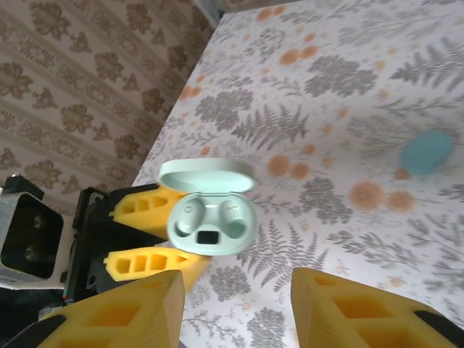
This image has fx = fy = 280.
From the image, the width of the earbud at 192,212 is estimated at 1.6 cm.
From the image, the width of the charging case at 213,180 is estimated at 5.3 cm.
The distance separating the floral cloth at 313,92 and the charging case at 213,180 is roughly 38.7 cm.
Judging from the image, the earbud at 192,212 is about 2.3 cm long.
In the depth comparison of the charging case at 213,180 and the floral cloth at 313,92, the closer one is the charging case.
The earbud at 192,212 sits 18.4 cm from the camera.
